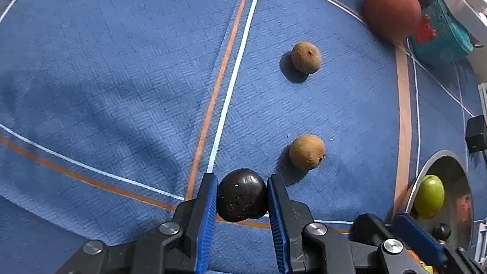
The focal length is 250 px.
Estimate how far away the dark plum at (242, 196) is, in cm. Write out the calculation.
Real size ≈ 2.5 cm
Edges: (242, 168), (242, 221)
Size in pixels = 221 − 168 = 53 px
Depth = focal length × real size / size in pixels = 250 × 2.5 / 53 = 11.8 cm
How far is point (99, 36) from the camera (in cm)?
15.6
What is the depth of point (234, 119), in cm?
17.7
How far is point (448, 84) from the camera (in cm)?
33.9
